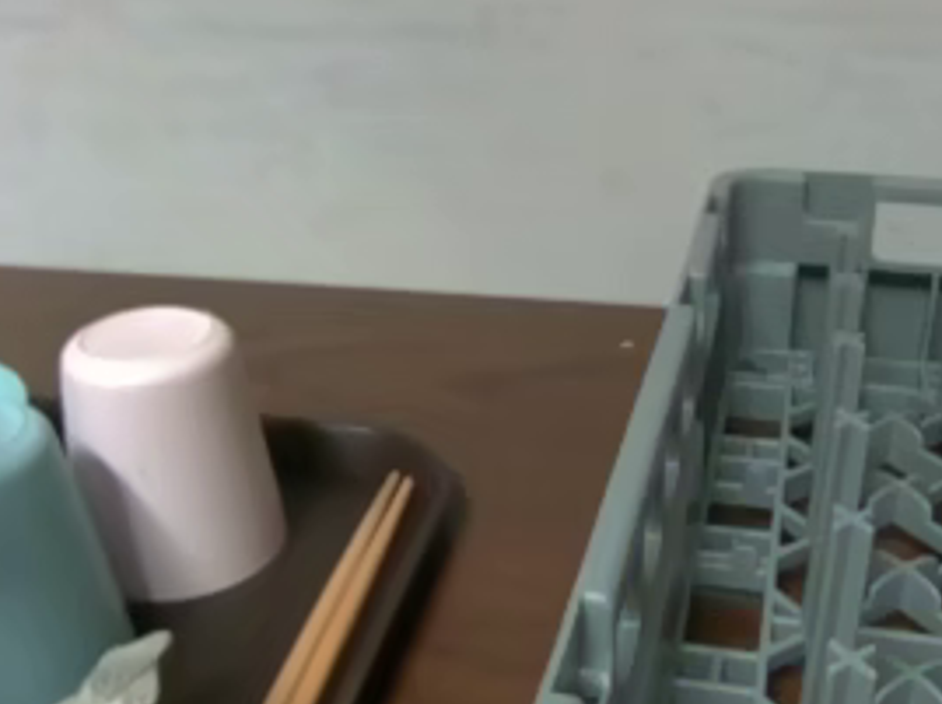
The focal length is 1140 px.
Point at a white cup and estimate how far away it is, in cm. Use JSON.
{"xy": [162, 418], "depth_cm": 35.7}
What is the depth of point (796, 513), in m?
0.427
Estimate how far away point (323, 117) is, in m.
0.600
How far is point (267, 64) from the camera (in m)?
0.591
